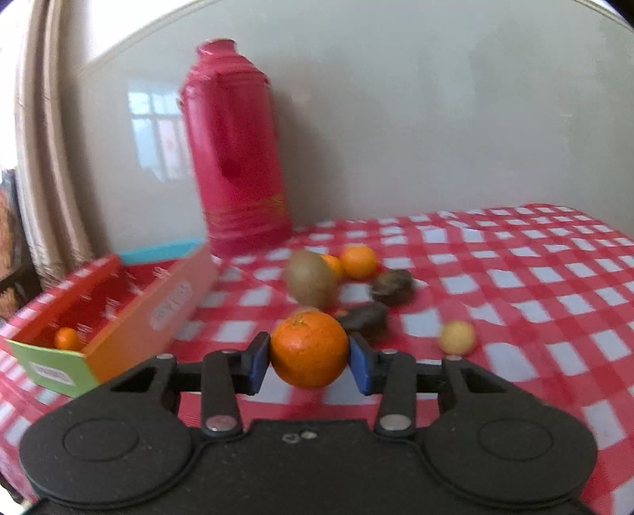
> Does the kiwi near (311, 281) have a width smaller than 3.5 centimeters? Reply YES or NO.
NO.
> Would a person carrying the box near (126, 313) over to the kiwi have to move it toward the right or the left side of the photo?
Right.
